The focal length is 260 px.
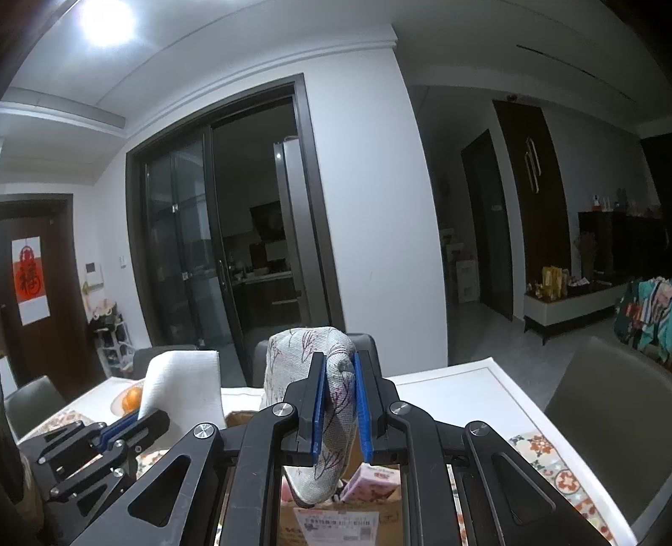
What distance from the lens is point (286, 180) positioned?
64.38 inches

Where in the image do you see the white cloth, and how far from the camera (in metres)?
(183,383), 0.155 metres

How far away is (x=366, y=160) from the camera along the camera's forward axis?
1.329 meters

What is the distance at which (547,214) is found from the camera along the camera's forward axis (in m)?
1.858

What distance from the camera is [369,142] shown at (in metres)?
1.313

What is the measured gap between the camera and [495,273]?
8.994ft

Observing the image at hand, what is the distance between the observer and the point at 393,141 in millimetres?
1297

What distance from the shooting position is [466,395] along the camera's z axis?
1.510ft

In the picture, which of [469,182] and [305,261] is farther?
[469,182]

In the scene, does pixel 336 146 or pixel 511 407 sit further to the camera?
pixel 336 146

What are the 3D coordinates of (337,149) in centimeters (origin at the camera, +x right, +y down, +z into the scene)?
(0.4, -68.9, 133.7)

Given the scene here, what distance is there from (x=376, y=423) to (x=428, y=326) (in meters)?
1.459

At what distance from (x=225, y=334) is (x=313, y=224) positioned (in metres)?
0.987

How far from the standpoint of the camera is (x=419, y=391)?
1.712 ft

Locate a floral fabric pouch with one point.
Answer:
[307, 353]

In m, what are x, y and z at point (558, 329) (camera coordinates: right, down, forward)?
(2.054, 0.483, 1.714)

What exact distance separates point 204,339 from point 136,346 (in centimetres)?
73.1

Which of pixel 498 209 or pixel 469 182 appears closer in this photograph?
pixel 498 209

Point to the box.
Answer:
(335, 523)

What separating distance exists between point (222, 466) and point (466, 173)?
12.272 ft
